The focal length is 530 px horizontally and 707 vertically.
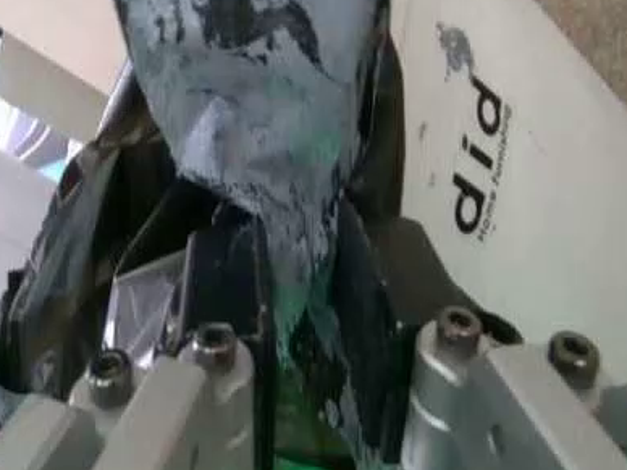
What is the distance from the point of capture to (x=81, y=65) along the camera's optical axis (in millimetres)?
777

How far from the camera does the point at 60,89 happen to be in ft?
3.60

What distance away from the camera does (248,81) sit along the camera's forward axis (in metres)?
0.11

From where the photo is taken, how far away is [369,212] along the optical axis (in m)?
0.12

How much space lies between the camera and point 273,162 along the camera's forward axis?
11.0cm

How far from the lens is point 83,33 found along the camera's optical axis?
28.62 inches

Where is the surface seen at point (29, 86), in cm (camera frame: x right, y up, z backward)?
(-64.0, 25.2, -109.7)

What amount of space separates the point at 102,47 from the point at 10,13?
0.462 feet

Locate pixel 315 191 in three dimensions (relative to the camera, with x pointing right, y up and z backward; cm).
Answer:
(0.0, 0.7, -11.5)

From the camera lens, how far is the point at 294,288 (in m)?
0.12

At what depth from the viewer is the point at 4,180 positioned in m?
1.27

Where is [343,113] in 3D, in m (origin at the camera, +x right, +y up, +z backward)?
(0.006, 0.019, -0.111)

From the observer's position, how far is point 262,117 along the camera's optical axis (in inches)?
4.23
